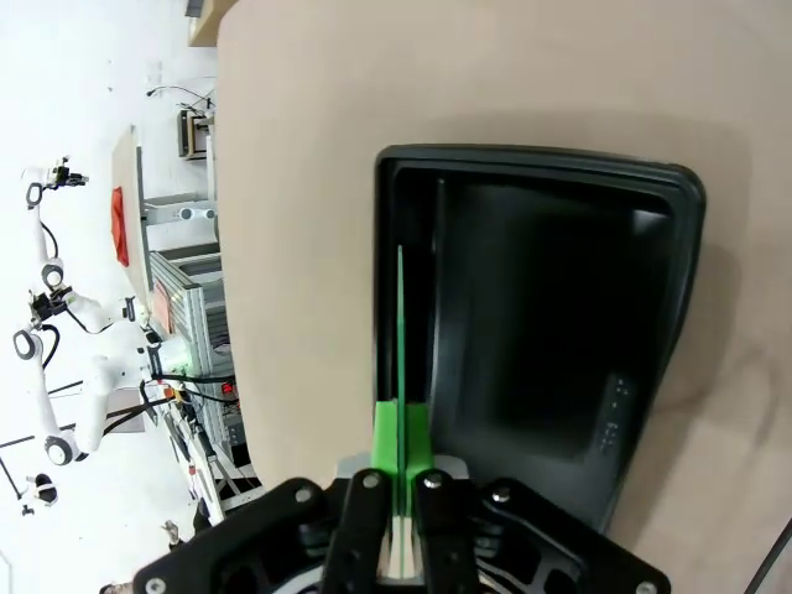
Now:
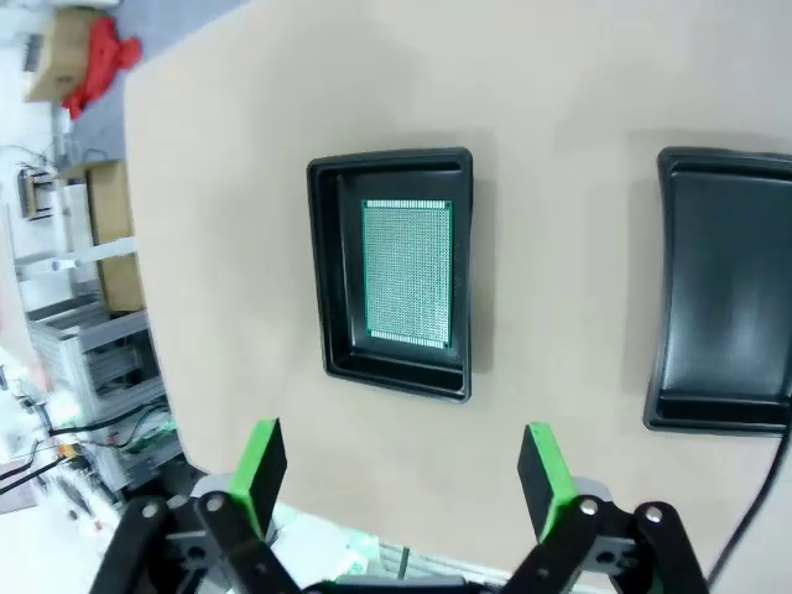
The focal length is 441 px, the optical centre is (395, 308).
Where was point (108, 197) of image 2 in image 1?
hidden
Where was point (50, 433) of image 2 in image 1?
[155, 377]
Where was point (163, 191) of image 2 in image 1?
[242, 162]
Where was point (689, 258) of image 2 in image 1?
out of view
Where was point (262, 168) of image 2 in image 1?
[340, 149]
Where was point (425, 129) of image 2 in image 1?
[608, 109]
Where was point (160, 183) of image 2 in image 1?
[239, 152]
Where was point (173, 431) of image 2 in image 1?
hidden
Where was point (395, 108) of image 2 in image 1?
[551, 60]
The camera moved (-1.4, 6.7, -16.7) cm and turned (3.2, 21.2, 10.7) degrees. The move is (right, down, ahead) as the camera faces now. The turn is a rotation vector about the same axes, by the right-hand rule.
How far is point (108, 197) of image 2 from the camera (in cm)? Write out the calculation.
In image 1: hidden, so can't triangulate
Estimated depth ≈ 140.3 cm
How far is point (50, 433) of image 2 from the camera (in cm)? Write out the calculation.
In image 1: (155, 377)
Lens distortion: too large to triangulate
Estimated depth ≈ 112.7 cm
